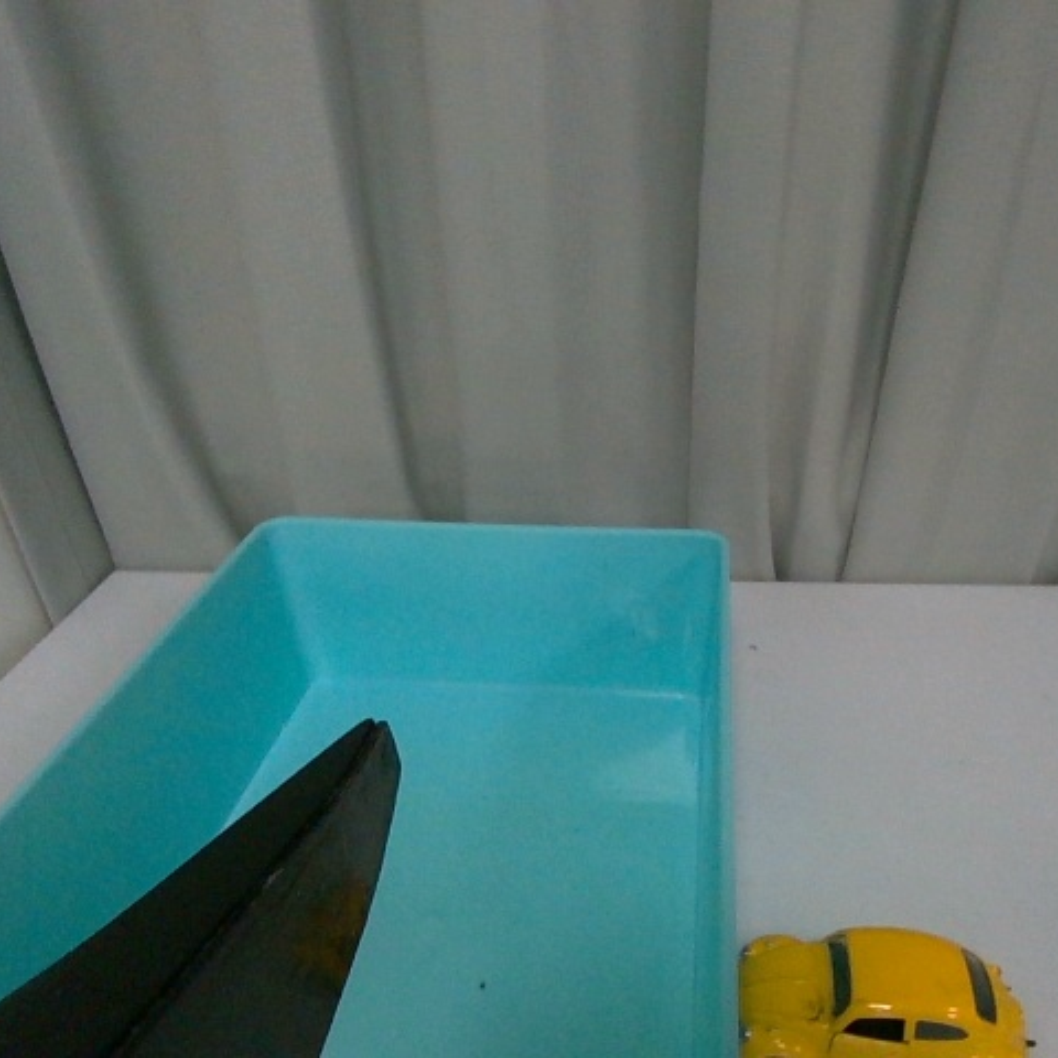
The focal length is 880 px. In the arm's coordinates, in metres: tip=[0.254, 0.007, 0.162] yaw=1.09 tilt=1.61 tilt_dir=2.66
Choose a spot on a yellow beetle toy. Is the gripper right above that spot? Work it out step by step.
Yellow beetle toy: pixel (887, 997)
Spot straight below the gripper: below the image
Gap right in the image ≈ 0.075 m
Gap up in the image ≈ 0.114 m
Image right, in the arm's axes = (cos(yaw), sin(yaw)) = (cos(1.09), sin(1.09)) = (0.462, 0.887)
Image up, in the arm's axes = (-sin(yaw), cos(yaw)) = (-0.887, 0.462)
Move = gap right × image right + gap up × image up = 0.075 × (0.462, 0.887) + 0.114 × (-0.887, 0.462) = (-0.066, 0.119) m
New position = tip + move = (0.254, 0.007) + (-0.066, 0.119) = (0.188, 0.126) m
Distance to move = √((-0.066)² + 0.119²) = 0.136 m
Lined up (within 0.02 m)? 0.136 ≥ 0.02, so no
